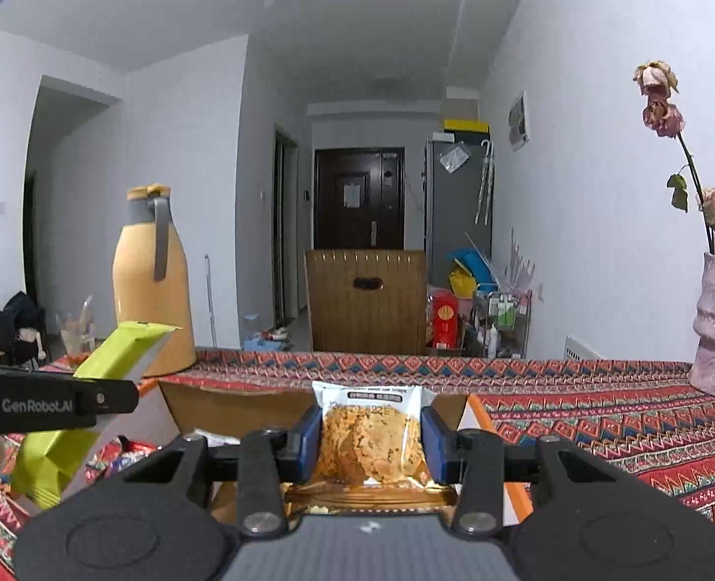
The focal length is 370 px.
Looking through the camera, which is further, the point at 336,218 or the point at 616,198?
the point at 336,218

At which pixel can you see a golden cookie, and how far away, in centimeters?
[371,441], 11.5 centimeters

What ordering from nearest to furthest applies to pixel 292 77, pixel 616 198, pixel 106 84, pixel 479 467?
pixel 479 467
pixel 616 198
pixel 106 84
pixel 292 77

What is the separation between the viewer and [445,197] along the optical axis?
289.6 centimetres

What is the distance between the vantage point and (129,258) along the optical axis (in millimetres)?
501

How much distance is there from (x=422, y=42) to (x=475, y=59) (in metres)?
0.484

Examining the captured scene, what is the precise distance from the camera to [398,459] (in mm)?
110

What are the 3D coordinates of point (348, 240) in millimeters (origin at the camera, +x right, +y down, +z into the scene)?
(-116, -667, 4844)

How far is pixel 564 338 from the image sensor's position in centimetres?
140.5

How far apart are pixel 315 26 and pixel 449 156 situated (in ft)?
5.229

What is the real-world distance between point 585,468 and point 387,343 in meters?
1.111

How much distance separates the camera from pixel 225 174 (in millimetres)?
2623

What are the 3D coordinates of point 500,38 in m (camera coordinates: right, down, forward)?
(1.067, -1.999, 2.198)

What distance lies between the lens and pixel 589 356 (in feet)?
3.712

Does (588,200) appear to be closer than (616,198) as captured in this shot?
No

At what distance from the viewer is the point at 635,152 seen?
82.4cm

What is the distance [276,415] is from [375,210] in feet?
15.046

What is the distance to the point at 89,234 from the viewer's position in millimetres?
2800
